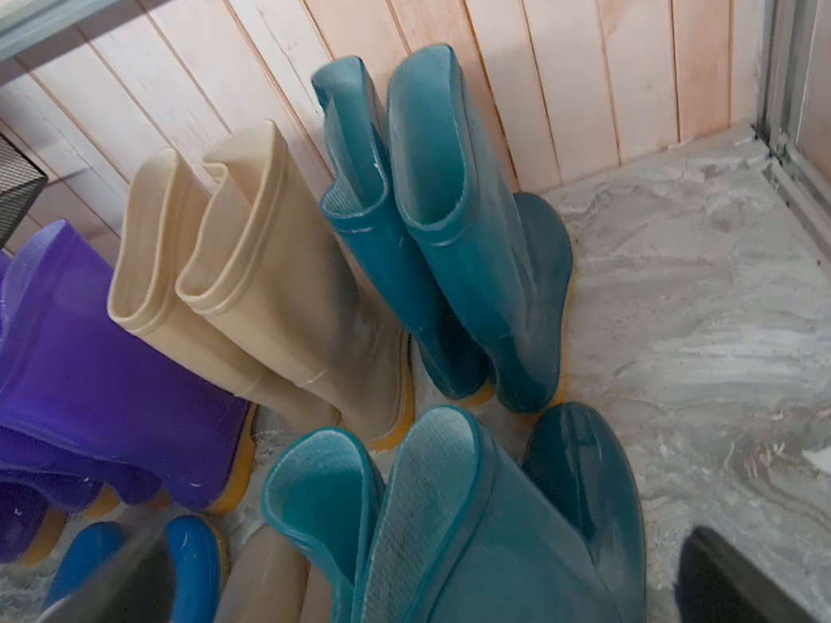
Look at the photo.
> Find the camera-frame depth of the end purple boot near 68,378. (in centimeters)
The camera is 38.1 cm from the end purple boot near 68,378.
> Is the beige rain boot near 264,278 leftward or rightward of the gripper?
The beige rain boot near 264,278? left.
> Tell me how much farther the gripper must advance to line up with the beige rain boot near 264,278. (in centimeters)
23.6 cm in the pointing direction.
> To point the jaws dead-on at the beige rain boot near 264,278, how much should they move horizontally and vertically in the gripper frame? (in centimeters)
To line the gripper up with the beige rain boot near 264,278 in its own frame, it should move 10.7 cm to the left and 7.6 cm down.
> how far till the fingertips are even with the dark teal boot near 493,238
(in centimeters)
22.2 cm in the pointing direction.
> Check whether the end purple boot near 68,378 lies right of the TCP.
no
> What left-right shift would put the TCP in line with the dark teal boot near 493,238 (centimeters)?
From here, 3.6 cm to the right.
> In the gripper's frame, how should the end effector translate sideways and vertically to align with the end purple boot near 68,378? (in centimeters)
To center the end purple boot near 68,378 on the tool axis, the gripper moves 25.8 cm to the left and 15.4 cm down.
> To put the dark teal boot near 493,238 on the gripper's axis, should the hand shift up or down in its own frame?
For pointing at the dark teal boot near 493,238, the required vertical shift in the gripper's frame is down.
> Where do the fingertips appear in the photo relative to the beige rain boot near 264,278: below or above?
The fingertips appear below the beige rain boot near 264,278 in the photo.
